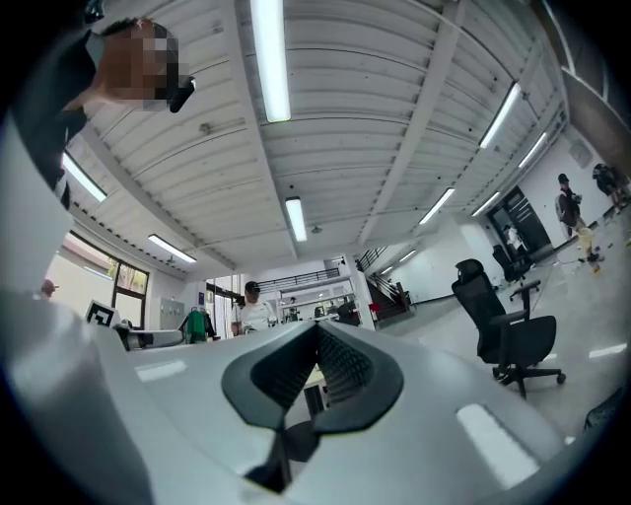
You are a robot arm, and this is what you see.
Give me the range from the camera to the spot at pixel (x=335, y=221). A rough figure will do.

309 centimeters

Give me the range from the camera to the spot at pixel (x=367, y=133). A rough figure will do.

156 centimeters

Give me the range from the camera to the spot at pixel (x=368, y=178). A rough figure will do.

226 centimeters

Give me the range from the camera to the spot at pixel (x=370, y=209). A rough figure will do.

309 centimeters

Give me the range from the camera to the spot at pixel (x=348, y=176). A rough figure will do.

216 centimeters

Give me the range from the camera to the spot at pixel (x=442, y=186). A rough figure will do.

271 centimeters

